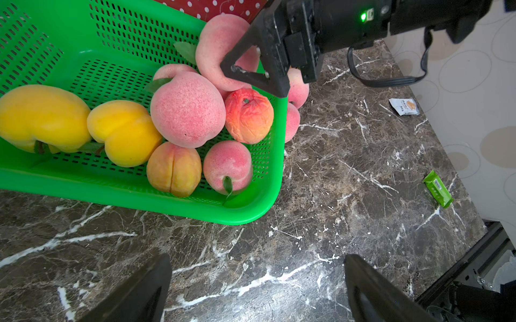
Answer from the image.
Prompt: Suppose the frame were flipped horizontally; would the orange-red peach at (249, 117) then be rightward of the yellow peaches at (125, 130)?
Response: no

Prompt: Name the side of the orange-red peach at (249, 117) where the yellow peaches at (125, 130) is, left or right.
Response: left

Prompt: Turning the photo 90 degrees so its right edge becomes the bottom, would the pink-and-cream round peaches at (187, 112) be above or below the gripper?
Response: above

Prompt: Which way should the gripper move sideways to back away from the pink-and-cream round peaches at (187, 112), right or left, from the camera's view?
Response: right

